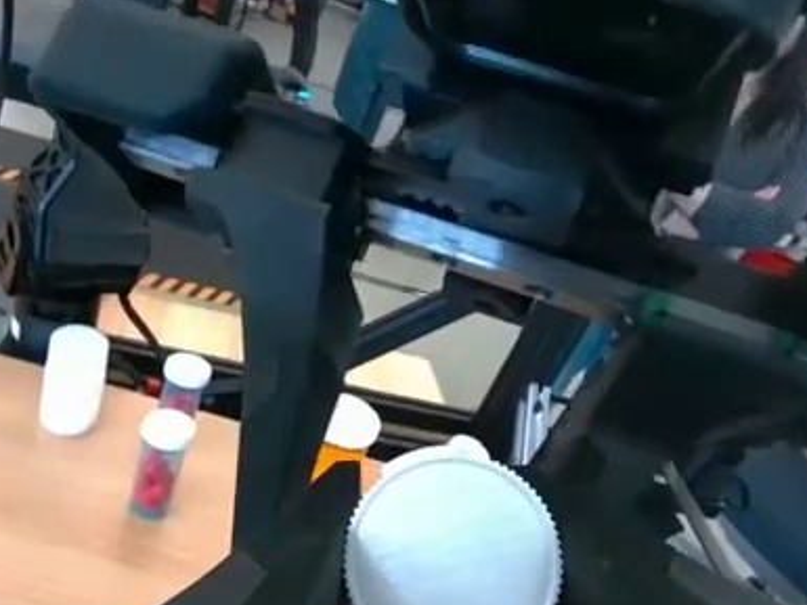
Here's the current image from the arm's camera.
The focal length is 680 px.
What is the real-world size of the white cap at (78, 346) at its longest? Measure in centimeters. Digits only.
6.7

